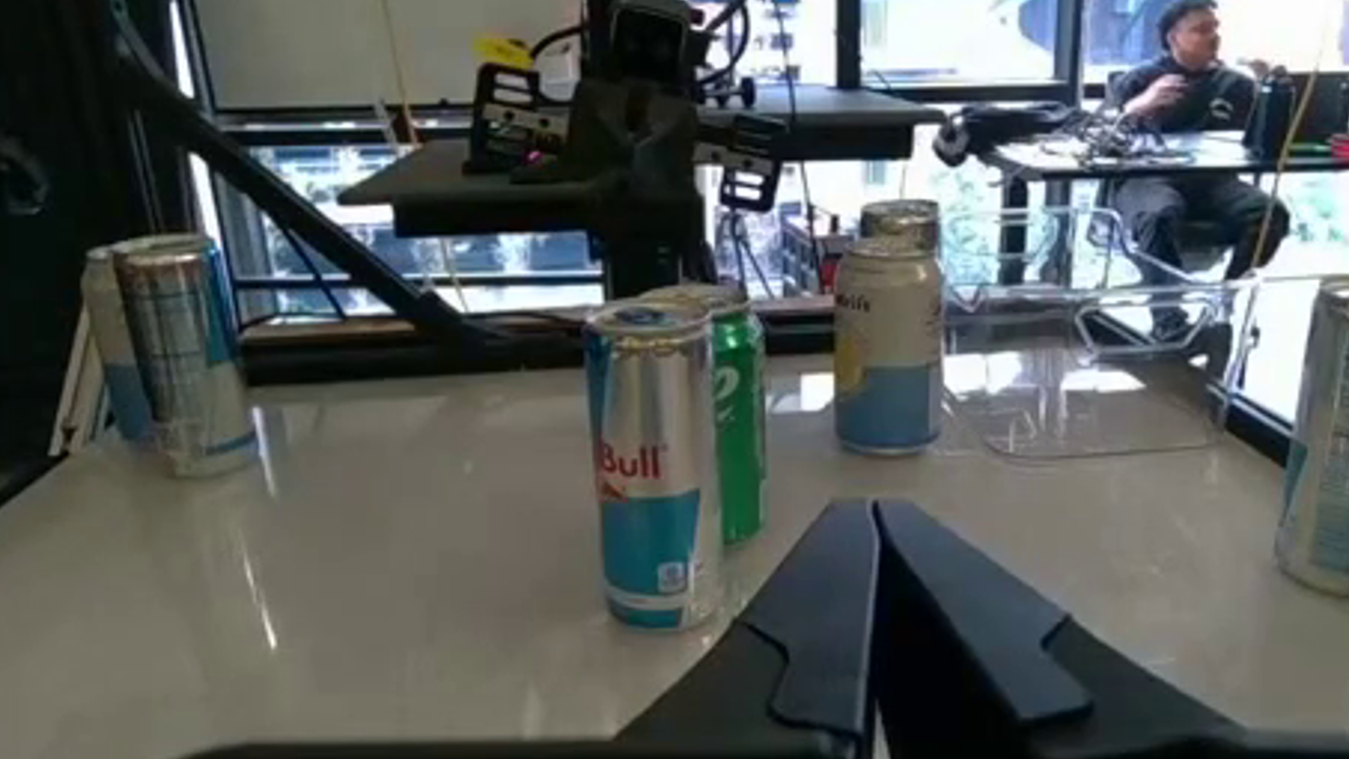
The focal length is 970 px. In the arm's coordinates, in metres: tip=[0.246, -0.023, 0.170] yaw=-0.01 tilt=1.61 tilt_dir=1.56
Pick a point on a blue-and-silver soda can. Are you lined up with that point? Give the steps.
Blue-and-silver soda can: at (647, 337)
Spot straight below the gripper: below the image
Offset right in the image ≈ -0.064 m
Offset up in the image ≈ 0.259 m
Image right, in the arm's axes = (cos(yaw), sin(yaw)) = (cos(-0.01), sin(-0.01)) = (1.000, -0.010)
Image up, in the arm's axes = (-sin(yaw), cos(yaw)) = (0.010, 1.000)
Move = offset right × image right + offset up × image up = -0.064 × (1.000, -0.010) + 0.259 × (0.010, 1.000) = (-0.061, 0.260) m
Target = tip + move = (0.246, -0.023) + (-0.061, 0.260) = (0.185, 0.237) m
Length of the move = √((-0.061)² + 0.260²) = 0.267 m
Lined up (within 0.02 m)? 0.267 ≥ 0.02, so no
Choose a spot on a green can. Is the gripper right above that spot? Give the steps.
Green can: at (748, 519)
Spot straight below the gripper: below the image
Offset right in the image ≈ -0.029 m
Offset up in the image ≈ 0.337 m
Image right, in the arm's axes = (cos(yaw), sin(yaw)) = (cos(-0.01), sin(-0.01)) = (1.000, -0.010)
Image up, in the arm's axes = (-sin(yaw), cos(yaw)) = (0.010, 1.000)
Move = offset right × image right + offset up × image up = -0.029 × (1.000, -0.010) + 0.337 × (0.010, 1.000) = (-0.026, 0.337) m
Target = tip + move = (0.246, -0.023) + (-0.026, 0.337) = (0.220, 0.314) m
Length of the move = √((-0.026)² + 0.337²) = 0.338 m
Lined up (within 0.02 m)? 0.338 ≥ 0.02, so no
